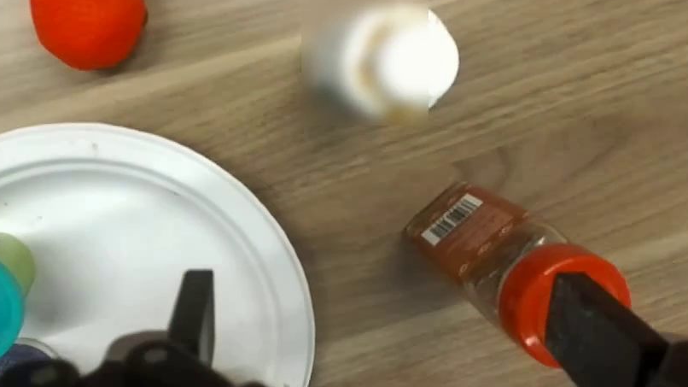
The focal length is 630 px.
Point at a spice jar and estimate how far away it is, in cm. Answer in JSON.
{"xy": [499, 252], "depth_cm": 24.8}
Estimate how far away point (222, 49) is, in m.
0.293
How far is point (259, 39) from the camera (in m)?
0.294
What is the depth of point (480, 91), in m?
0.313
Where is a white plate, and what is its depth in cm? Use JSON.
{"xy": [128, 212], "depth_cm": 30.6}
